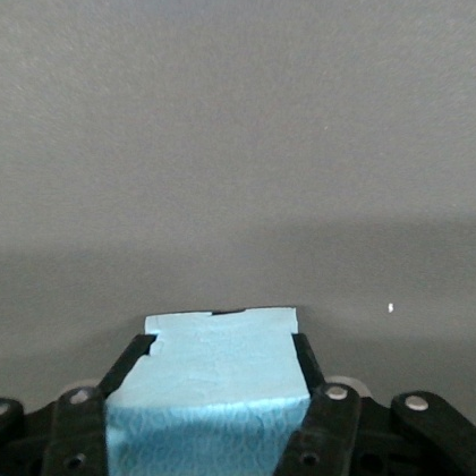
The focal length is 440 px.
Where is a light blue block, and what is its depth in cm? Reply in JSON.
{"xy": [214, 402], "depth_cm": 11.2}
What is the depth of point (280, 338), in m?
0.15
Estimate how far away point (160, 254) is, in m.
0.17
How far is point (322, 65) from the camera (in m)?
0.17
